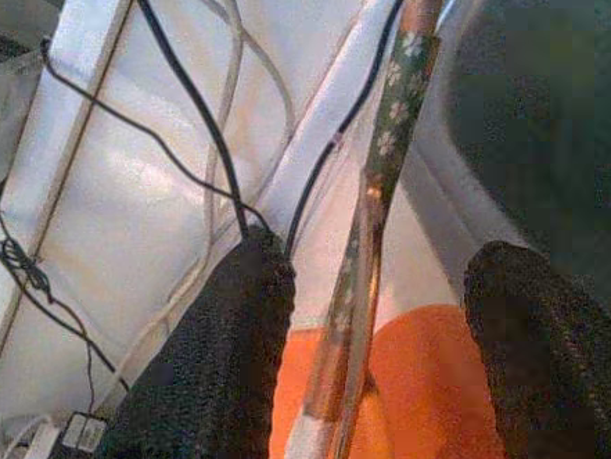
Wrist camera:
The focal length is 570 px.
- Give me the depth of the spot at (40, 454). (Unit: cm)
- 56.1 cm.
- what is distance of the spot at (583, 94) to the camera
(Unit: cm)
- 36.0 cm.
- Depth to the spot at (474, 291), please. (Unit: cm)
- 10.1 cm.
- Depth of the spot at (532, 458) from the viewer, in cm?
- 7.6 cm.
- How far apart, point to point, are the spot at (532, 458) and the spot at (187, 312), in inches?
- 2.1 in.
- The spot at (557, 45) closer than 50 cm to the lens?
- Yes.
